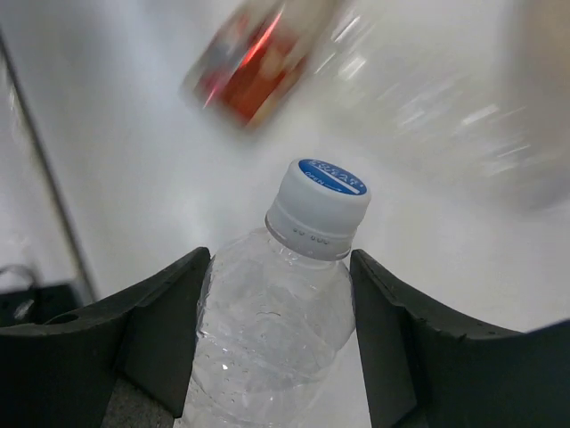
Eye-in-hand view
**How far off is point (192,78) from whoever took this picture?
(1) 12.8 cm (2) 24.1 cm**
2

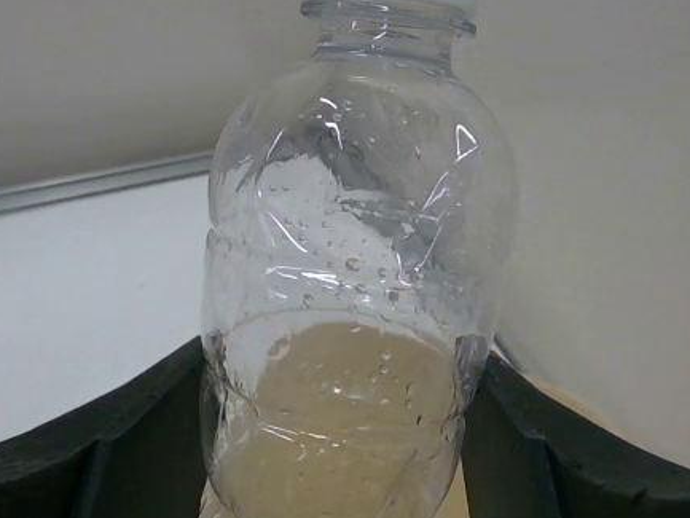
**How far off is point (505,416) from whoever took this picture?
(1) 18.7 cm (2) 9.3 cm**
2

